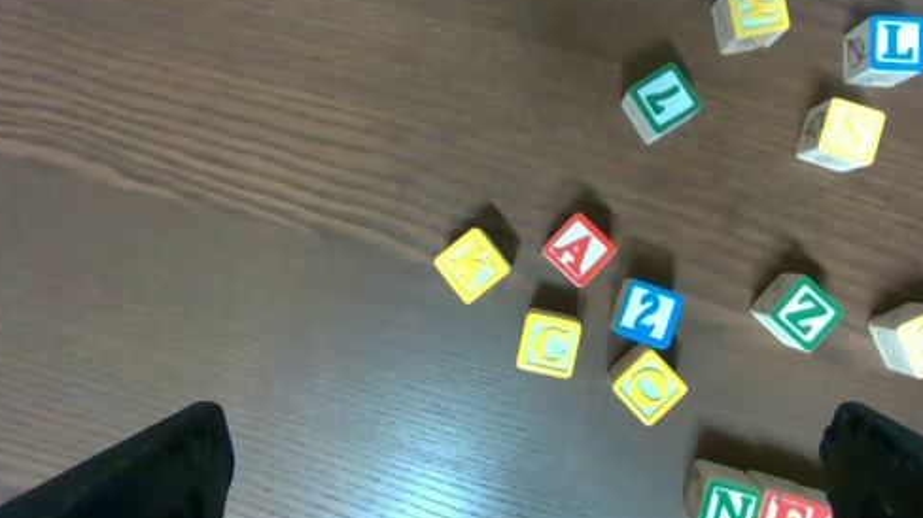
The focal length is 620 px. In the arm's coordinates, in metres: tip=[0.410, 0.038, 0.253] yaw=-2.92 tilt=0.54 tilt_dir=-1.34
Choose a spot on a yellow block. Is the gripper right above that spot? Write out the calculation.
Yellow block: at (551, 331)
Spot straight below the gripper: (520, 319)
Error right in the image: about 0.017 m
Error up in the image: about -0.004 m
Image right, in the arm's axes = (cos(yaw), sin(yaw)) = (cos(-2.92), sin(-2.92)) = (-0.976, -0.220)
Image up, in the arm's axes = (-sin(yaw), cos(yaw)) = (0.220, -0.976)
Move = error right * image right + error up * image up = 0.017 * (-0.976, -0.220) + (-0.004) * (0.220, -0.976) = (-0.017, 0.000) m
Goal = tip + move = (0.410, 0.038) + (-0.017, 0.000) = (0.393, 0.038) m
Length of the move = sqrt((-0.017)^2 + 0.000^2) = 0.017 m
Lined up (within 0.02 m)? 0.017 < 0.02, so yes
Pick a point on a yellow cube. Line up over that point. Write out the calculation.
Yellow cube: at (471, 265)
Spot straight below the gripper: (520, 319)
Error right in the image: about -0.026 m
Error up in the image: about 0.030 m
Image right, in the arm's axes = (cos(yaw), sin(yaw)) = (cos(-2.92), sin(-2.92)) = (-0.976, -0.220)
Image up, in the arm's axes = (-sin(yaw), cos(yaw)) = (0.220, -0.976)
Move = error right * image right + error up * image up = -0.026 * (-0.976, -0.220) + 0.030 * (0.220, -0.976) = (0.032, -0.024) m
Goal = tip + move = (0.410, 0.038) + (0.032, -0.024) = (0.442, 0.014) m
Length of the move = sqrt(0.032^2 + (-0.024)^2) = 0.040 m
Already lined up (within 0.02 m)? 0.040 >= 0.02, so no
